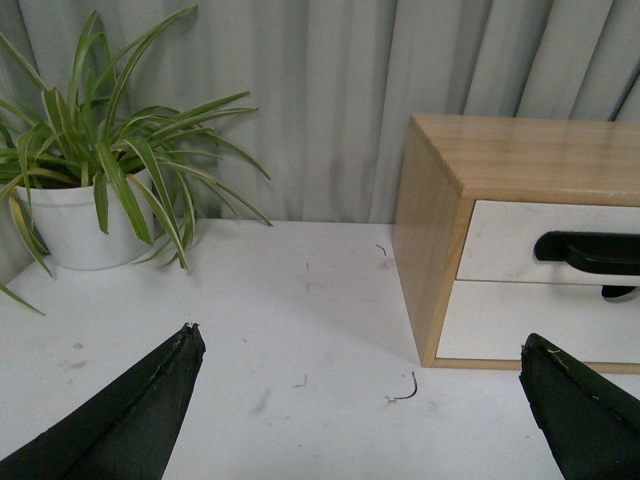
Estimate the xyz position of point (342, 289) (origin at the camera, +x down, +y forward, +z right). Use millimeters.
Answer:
(61, 560, 32)

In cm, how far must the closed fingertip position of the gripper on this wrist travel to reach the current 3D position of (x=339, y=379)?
34.3

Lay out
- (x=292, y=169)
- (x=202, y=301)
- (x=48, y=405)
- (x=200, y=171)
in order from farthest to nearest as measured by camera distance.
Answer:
(x=292, y=169) → (x=200, y=171) → (x=202, y=301) → (x=48, y=405)

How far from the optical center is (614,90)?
0.560 m

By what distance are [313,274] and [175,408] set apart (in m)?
0.501

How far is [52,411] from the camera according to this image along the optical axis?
0.377m

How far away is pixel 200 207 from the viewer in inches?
28.16

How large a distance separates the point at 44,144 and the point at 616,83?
0.743 m

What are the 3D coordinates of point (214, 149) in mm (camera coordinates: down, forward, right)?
(-156, 643, -170)

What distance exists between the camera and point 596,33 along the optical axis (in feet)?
1.698

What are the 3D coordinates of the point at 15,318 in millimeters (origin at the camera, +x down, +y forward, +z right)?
(89, 483, -372)

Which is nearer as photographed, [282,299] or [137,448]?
[137,448]

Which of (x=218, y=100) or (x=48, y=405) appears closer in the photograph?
(x=48, y=405)

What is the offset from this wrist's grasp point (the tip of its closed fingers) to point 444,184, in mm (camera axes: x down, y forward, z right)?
(-79, 271, 108)

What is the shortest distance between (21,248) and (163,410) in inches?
24.38

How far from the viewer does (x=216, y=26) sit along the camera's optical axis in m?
0.554

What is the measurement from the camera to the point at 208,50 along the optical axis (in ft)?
1.898

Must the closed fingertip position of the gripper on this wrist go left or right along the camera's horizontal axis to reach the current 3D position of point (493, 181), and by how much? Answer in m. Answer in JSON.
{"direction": "right", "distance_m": 0.138}

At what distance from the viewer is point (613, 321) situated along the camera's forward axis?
1.284 ft

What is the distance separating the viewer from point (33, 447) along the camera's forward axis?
0.062m

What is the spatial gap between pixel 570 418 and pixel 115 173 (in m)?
0.507

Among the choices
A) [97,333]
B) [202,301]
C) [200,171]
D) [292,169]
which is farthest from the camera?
[292,169]

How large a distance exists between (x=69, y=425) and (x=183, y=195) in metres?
0.578

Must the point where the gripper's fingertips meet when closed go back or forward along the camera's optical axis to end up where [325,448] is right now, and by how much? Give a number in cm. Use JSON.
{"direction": "forward", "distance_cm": 25.2}

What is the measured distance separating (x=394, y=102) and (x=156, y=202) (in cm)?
36.1

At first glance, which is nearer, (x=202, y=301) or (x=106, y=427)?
(x=106, y=427)

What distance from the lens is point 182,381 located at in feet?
0.295
